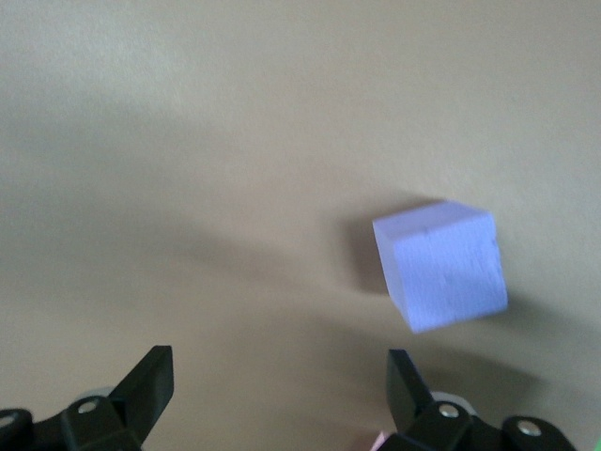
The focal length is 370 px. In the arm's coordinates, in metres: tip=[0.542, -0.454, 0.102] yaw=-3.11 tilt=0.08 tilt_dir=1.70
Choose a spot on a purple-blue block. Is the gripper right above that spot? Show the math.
Purple-blue block: at (439, 249)
Where the gripper would land: (288, 289)
Error right in the image ≈ 0.087 m
Error up in the image ≈ 0.041 m
Image right, in the arm's axes = (cos(yaw), sin(yaw)) = (cos(-3.11), sin(-3.11)) = (-1.000, -0.032)
Image up, in the arm's axes = (-sin(yaw), cos(yaw)) = (0.032, -1.000)
Move = error right × image right + error up × image up = 0.087 × (-1.000, -0.032) + 0.041 × (0.032, -1.000) = (-0.086, -0.044) m
Target = tip + move = (0.542, -0.454) + (-0.086, -0.044) = (0.456, -0.498) m
Distance to move = √((-0.086)² + (-0.044)²) = 0.097 m
Lined up (within 0.02 m)? 0.097 ≥ 0.02, so no
